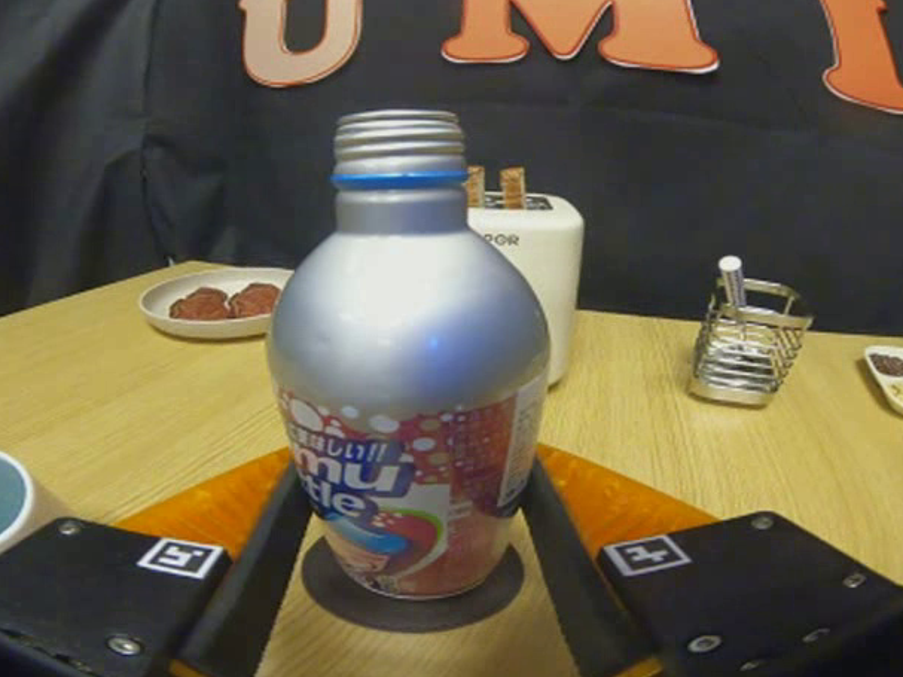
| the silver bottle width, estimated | 62mm |
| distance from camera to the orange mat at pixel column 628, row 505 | 100mm |
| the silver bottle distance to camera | 91mm |
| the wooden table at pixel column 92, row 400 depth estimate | 332mm |
